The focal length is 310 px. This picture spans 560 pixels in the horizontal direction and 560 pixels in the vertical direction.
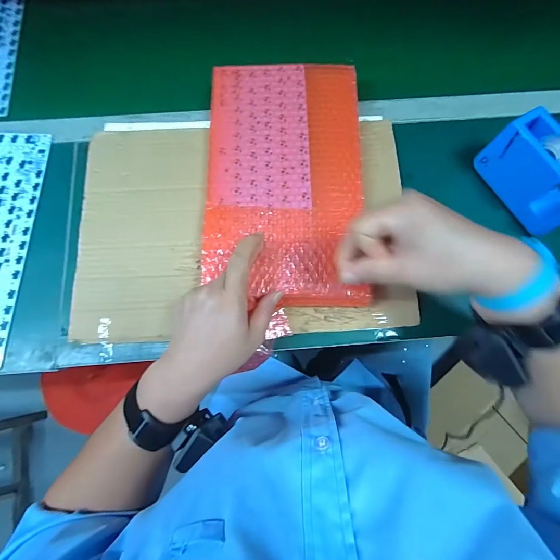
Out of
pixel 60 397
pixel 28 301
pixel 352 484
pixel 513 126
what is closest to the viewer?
pixel 352 484

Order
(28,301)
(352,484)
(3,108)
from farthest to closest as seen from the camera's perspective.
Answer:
(3,108) > (28,301) > (352,484)

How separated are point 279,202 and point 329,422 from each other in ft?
0.798

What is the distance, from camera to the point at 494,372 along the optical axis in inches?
9.69

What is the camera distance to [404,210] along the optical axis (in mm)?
223

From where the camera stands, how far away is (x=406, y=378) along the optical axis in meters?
0.564

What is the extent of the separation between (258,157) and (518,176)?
315mm

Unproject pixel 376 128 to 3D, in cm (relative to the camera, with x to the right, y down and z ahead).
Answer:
(13.6, -21.4, 42.7)

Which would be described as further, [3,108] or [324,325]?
[3,108]

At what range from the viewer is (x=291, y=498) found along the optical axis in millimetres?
212

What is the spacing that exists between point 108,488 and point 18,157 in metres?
0.430

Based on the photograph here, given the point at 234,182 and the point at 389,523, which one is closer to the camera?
the point at 389,523

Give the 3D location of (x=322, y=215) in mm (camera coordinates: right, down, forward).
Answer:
(51, -76, 358)

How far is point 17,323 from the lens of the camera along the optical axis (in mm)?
381

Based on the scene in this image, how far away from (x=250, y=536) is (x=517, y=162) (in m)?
0.451

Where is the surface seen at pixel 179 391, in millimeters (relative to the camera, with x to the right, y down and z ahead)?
(-92, 103, 290)

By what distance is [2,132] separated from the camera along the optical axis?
0.443m

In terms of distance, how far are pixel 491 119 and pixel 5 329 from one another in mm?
668

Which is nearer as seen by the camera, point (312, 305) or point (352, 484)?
point (352, 484)

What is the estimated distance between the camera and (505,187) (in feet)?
1.245

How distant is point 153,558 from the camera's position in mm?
188

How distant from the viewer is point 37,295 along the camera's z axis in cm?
38.6

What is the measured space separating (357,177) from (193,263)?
22.9 centimetres
